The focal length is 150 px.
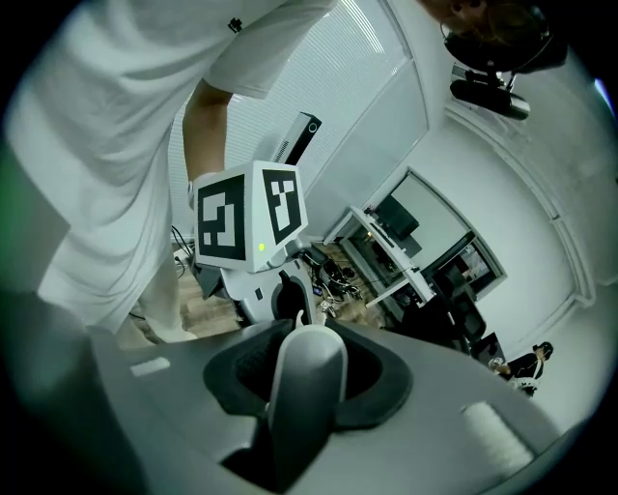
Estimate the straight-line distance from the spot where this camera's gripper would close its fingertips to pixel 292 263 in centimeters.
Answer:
7.8

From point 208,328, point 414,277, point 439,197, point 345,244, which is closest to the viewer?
point 208,328

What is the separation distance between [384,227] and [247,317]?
2.523 metres

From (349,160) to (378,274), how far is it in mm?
2270

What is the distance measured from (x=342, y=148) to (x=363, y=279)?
2010 mm

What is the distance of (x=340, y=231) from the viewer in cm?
261.1

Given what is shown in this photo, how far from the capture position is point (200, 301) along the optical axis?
2.987 feet

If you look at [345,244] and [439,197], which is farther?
[345,244]

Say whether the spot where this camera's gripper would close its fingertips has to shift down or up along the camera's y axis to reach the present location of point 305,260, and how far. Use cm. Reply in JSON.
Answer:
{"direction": "down", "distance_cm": 8.9}

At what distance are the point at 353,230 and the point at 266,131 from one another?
2.420m

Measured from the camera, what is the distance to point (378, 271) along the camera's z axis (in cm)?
290.0

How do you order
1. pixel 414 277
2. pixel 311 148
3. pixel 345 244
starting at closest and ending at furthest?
pixel 311 148 < pixel 414 277 < pixel 345 244

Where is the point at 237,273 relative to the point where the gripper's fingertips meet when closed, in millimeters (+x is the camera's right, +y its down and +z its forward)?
(-49, -34, 3)

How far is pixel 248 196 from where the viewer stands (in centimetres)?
8.2

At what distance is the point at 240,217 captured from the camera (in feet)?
0.280

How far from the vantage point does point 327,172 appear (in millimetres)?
1378

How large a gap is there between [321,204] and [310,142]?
0.813 meters

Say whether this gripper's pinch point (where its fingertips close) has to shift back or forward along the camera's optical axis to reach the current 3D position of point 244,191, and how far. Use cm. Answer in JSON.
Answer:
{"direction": "back", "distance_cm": 2.4}

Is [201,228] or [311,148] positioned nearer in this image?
[201,228]

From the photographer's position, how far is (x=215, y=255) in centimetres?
9.7

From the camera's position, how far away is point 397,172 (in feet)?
6.310

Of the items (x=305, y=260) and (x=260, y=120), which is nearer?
(x=260, y=120)

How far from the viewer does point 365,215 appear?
7.116 feet

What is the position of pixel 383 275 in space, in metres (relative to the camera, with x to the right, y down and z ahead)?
(1.658, 0.552, 2.928)

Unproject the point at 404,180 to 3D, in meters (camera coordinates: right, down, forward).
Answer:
(1.648, -1.177, 2.085)

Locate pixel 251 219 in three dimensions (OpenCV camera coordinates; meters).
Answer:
(-0.033, -0.018, 0.083)

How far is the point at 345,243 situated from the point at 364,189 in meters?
1.229
